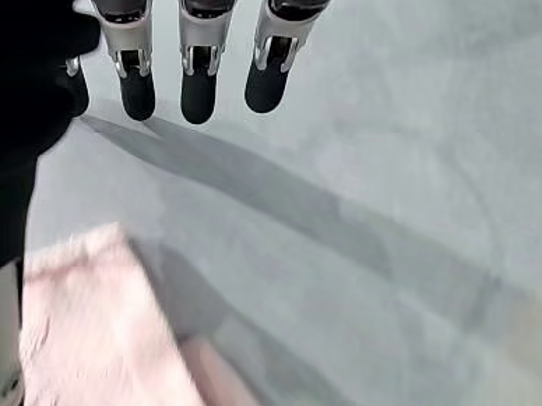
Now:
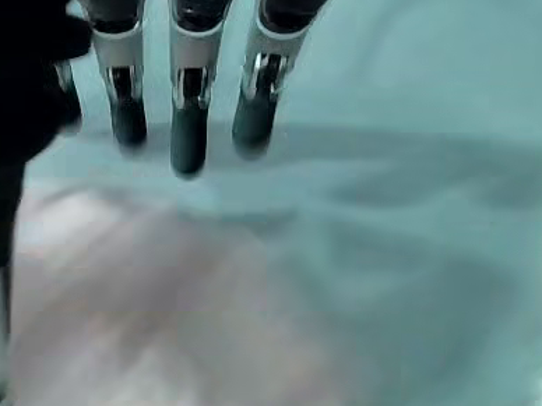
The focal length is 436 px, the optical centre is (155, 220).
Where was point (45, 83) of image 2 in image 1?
on the gripper
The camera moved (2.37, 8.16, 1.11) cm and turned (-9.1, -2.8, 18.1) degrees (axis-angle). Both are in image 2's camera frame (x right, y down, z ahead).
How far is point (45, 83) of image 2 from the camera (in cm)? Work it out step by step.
Match in image 1: it moves with the camera, so can't triangulate
Depth by eye ≈ 6.5 cm
